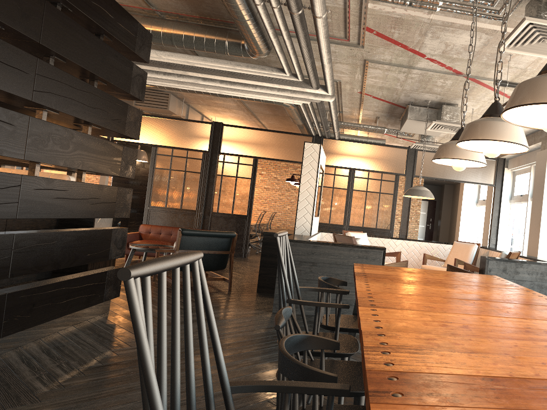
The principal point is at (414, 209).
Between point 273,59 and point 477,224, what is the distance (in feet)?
28.0

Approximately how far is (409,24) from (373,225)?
6.38 metres

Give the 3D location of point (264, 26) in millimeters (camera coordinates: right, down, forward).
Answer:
(-1427, -1733, 4204)

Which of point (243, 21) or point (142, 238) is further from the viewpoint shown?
point (142, 238)

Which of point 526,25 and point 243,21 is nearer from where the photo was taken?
point 526,25

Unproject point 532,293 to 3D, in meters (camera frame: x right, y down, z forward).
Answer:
(0.73, 0.52, 2.73)

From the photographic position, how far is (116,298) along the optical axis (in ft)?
15.8

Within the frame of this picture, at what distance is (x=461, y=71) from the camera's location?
18.3ft

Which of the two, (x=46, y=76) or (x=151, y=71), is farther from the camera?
(x=151, y=71)

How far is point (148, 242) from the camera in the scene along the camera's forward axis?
24.8 ft

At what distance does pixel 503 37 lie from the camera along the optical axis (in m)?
2.22

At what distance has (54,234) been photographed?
3273 mm

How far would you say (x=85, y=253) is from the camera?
369 cm

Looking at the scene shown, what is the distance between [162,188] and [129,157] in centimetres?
608

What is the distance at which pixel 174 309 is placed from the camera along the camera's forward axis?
90 cm

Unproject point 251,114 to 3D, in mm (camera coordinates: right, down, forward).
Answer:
(-3474, -2027, 9479)

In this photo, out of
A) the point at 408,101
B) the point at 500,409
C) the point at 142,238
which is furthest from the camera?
the point at 142,238

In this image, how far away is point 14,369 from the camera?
273 cm

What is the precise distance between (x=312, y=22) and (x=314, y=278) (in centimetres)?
274

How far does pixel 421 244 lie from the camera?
8644 millimetres

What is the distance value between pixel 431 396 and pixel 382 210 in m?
9.48

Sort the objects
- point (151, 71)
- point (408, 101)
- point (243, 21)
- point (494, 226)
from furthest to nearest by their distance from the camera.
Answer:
point (494, 226), point (408, 101), point (151, 71), point (243, 21)

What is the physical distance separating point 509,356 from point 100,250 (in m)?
4.02
